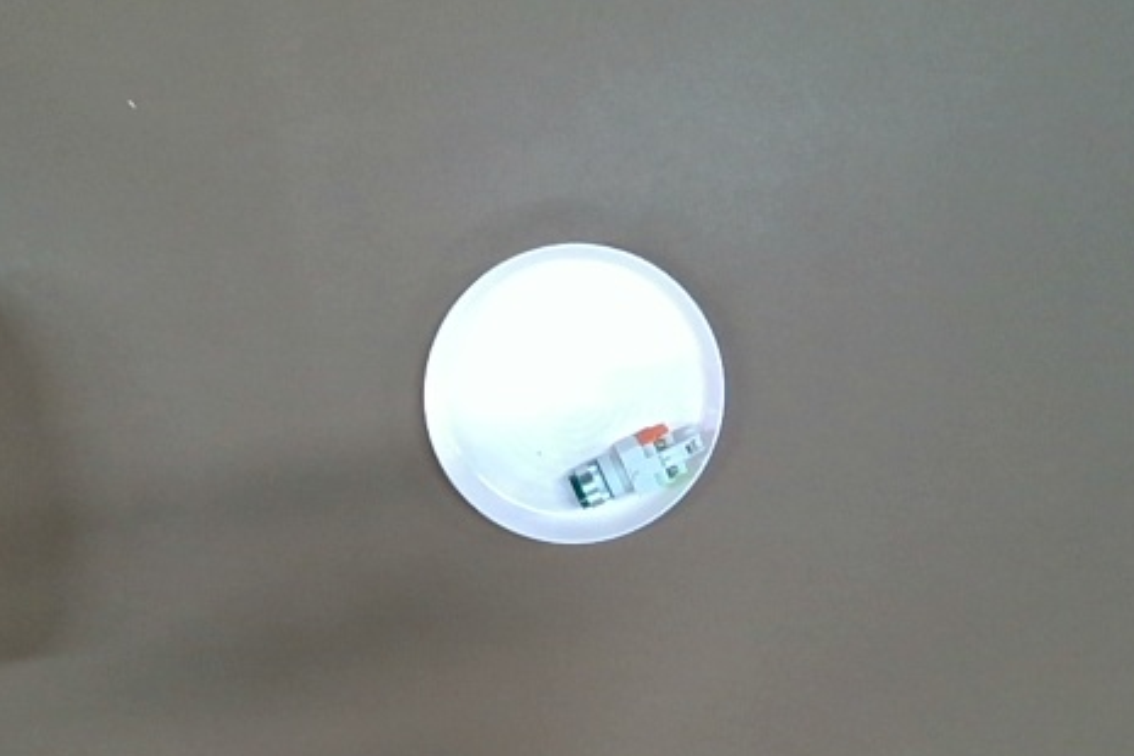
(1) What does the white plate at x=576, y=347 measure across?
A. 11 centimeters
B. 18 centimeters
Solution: B.
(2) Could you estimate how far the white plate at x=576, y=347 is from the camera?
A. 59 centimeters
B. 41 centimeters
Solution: A.
